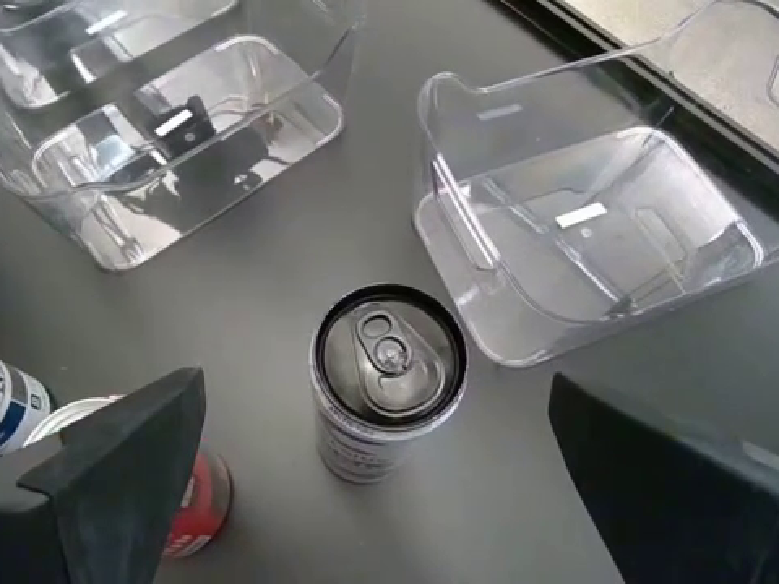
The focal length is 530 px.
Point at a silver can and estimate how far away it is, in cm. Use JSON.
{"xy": [387, 347], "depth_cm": 18.4}
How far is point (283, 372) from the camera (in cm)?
34.6
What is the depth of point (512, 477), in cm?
31.9
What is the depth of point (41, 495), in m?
0.058
